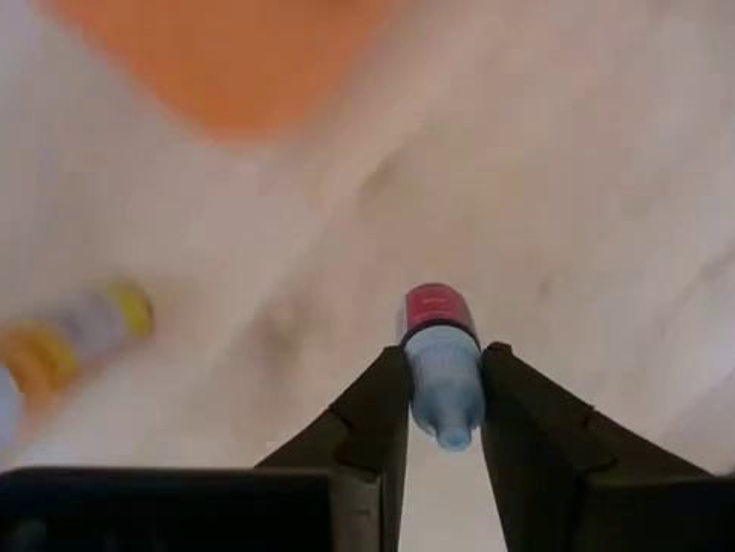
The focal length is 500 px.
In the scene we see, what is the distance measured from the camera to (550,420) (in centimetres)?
6.8

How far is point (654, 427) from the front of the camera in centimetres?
24.5

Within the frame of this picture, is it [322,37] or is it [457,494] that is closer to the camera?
[322,37]

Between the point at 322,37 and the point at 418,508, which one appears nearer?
the point at 322,37

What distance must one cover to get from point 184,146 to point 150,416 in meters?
0.132

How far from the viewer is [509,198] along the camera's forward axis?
22.1cm

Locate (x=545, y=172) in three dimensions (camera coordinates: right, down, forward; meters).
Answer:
(0.079, -0.046, 0.218)

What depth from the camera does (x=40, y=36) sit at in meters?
0.209

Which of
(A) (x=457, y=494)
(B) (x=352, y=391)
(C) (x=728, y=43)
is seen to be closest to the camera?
(B) (x=352, y=391)

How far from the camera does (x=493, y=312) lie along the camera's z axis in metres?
0.233

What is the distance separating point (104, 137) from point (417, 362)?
0.626 ft

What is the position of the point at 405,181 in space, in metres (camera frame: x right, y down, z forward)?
(0.017, -0.042, 0.220)

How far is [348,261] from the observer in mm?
228

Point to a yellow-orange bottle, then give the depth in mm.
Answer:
[32, 361], 157 mm

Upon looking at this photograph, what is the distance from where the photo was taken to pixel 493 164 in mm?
218

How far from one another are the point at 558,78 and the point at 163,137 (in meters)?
0.172

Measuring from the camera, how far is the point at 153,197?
8.78 inches

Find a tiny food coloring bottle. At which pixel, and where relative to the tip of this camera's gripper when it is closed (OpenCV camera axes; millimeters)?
(440,345), offset (1, -7, -13)

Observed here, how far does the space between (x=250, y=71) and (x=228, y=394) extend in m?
0.149
